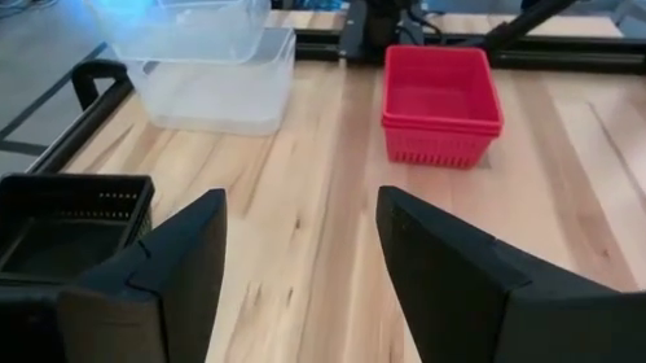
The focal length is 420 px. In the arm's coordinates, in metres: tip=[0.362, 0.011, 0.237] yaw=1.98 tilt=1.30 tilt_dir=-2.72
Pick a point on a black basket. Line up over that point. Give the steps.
Black basket: at (49, 224)
Spot straight below the gripper: below the image
Error right in the image ≈ -0.242 m
Error up in the image ≈ 0.214 m
Image right, in the arm's axes = (cos(yaw), sin(yaw)) = (cos(1.98), sin(1.98)) = (-0.398, 0.917)
Image up, in the arm's axes = (-sin(yaw), cos(yaw)) = (-0.917, -0.398)
Move = error right × image right + error up × image up = -0.242 × (-0.398, 0.917) + 0.214 × (-0.917, -0.398) = (-0.100, -0.307) m
Goal = tip + move = (0.362, 0.011) + (-0.100, -0.307) = (0.262, -0.296) m
Length of the move = √((-0.100)² + (-0.307)²) = 0.323 m
Lined up to begin with (within 0.02 m)? 0.323 ≥ 0.02, so no
